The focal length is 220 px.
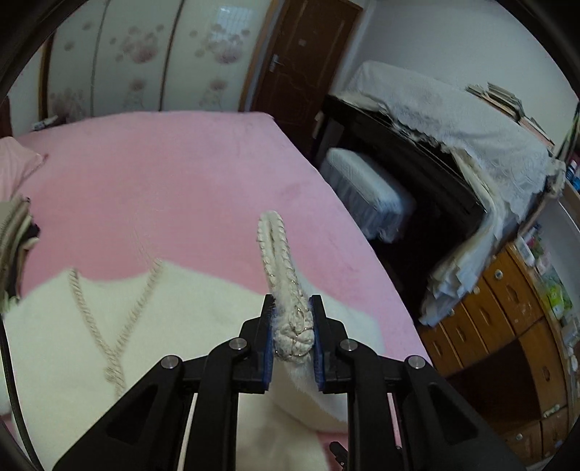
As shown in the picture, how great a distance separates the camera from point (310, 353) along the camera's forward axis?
10.3 centimetres

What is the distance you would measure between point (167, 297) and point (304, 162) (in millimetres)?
686

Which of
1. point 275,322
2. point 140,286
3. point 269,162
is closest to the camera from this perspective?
point 275,322

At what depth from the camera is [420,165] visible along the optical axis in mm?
904

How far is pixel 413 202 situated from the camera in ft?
3.835

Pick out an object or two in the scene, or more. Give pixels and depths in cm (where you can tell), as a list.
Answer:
- braided sleeve cuff [286, 304]: 11.3 cm
- lace cloth [453, 123]

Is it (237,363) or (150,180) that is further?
(150,180)

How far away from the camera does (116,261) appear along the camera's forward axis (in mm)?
334

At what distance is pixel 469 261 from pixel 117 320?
1080mm

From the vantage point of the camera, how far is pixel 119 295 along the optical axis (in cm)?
29.3

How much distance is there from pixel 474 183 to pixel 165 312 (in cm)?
113.3

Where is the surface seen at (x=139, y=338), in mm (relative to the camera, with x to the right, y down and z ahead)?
(-223, 139, 261)

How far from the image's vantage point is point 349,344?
0.077 m

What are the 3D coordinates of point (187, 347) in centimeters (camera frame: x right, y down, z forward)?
(-14.7, 14.8, 27.8)

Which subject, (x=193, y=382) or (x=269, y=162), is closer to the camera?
(x=193, y=382)

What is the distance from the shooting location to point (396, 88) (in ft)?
3.582

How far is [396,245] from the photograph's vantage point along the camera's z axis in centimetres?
136.2

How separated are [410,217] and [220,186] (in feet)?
3.687
